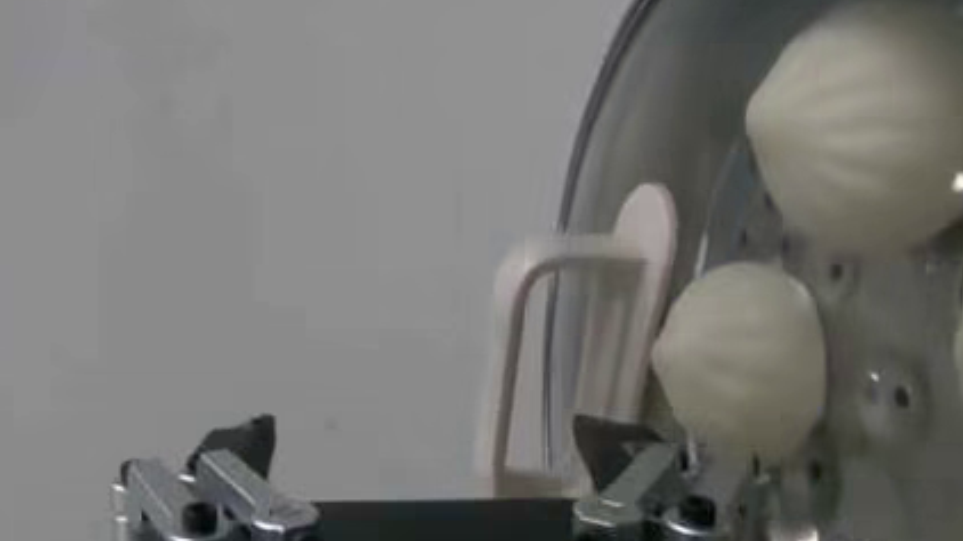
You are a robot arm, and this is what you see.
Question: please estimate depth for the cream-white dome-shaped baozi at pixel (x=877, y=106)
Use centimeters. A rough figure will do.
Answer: 22 centimeters

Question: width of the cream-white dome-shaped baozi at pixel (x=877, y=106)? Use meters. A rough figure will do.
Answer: 0.06 meters

